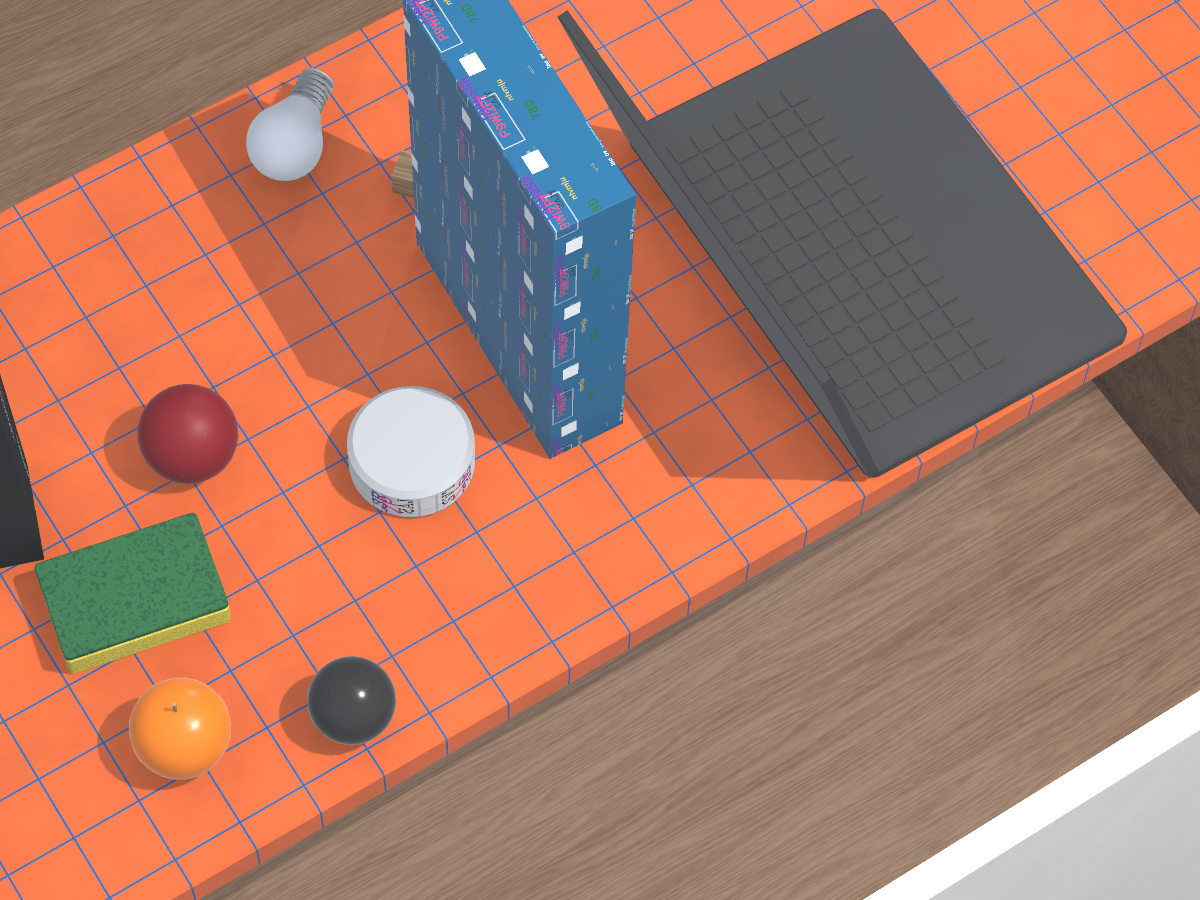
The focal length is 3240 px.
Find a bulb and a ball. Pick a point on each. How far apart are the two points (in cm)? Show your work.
Bulb: pixel (291, 129), depth ≈ 224.4 cm
Ball: pixel (351, 700), depth ≈ 204.8 cm
Difference in the image plane ≈ 38.4 cm
Depth difference = 224.4 - 204.8 = 19.6 cm
Total distance = sqrt(difference in the image plane^2 + depth difference^2) = sqrt(38.4^2 + 19.6^2) = 43.1 cm
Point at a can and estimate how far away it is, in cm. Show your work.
Location: (411, 451)
Edge pixels: (411, 386), (411, 516)
Apparent span = 516 - 386 = 130 px
Physical span ≈ 8.9 cm
Distance from the camera = focal length * physical span / apparent span = 3240 * 8.9 / 130 = 221.8 cm
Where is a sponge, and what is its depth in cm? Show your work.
Location: (133, 592)
Edge pixels: (51, 619), (214, 565)
Apparent span = sqrt((214 - 51)^2 + (619 - 565)^2) = 172 px
Physical span ≈ 11.1 cm
Distance from the camera = focal length * physical span / apparent span = 3240 * 11.1 / 172 = 209.1 cm
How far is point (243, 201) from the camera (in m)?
2.28
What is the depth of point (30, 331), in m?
2.23
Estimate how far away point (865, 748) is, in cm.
287.6
